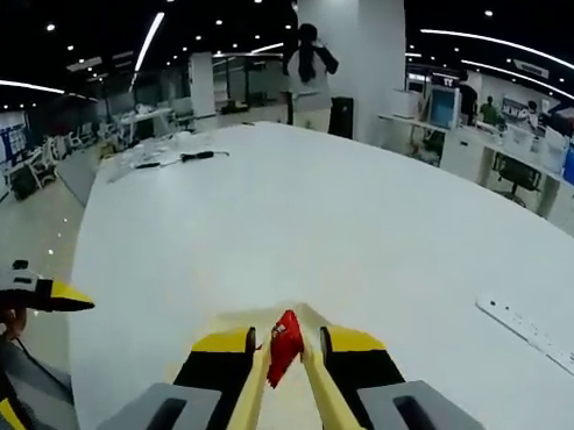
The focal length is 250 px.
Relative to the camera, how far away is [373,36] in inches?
83.46

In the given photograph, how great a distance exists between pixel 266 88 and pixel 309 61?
421.9 centimetres

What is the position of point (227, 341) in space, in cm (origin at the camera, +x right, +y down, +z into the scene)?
(-2.4, 5.0, 8.7)

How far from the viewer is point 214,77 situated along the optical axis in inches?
205.93

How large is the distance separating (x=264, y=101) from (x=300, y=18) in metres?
3.37

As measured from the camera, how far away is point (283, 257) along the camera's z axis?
42.6cm

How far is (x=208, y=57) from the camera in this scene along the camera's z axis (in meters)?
4.93

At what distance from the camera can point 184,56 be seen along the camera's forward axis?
4.83 metres

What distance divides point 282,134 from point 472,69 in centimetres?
596.5

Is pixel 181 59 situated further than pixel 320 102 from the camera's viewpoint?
Yes

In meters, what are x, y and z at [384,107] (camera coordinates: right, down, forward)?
(1.181, -1.314, 2.616)

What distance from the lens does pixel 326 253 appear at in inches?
16.95

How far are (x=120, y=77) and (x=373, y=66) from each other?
5.74 metres

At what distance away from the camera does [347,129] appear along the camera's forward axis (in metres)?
2.55

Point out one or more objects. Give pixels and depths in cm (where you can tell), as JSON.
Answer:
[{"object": "white power strip", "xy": [533, 328]}, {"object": "person", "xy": [310, 63], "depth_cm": 182.9}, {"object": "red candy", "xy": [285, 348], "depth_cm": 11.2}]

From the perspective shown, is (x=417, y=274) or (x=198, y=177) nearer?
(x=417, y=274)

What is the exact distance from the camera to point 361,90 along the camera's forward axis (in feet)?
7.70

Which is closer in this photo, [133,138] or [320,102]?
[320,102]
